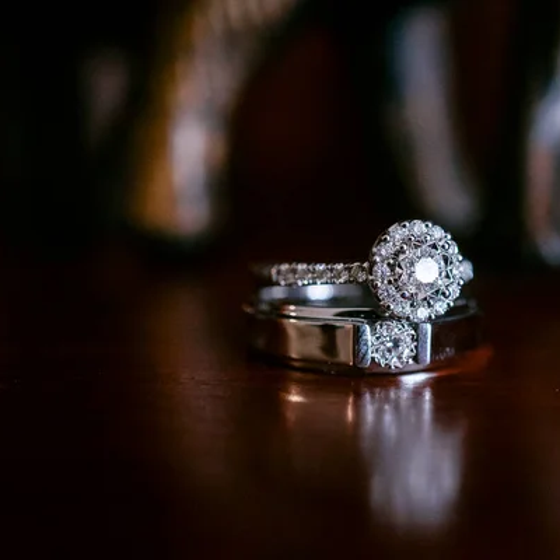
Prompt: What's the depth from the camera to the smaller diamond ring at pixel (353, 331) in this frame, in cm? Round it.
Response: 13cm

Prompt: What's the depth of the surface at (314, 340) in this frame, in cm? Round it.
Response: 13cm

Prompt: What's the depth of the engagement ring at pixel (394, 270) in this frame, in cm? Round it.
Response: 13cm

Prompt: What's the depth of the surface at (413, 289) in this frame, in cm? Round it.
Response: 13cm

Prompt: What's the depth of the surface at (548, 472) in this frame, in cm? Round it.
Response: 10cm

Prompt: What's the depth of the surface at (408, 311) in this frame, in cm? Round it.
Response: 13cm

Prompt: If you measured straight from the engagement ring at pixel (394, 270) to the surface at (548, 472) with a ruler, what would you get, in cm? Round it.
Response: 3cm

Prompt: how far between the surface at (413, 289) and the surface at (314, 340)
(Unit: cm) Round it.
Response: 1cm

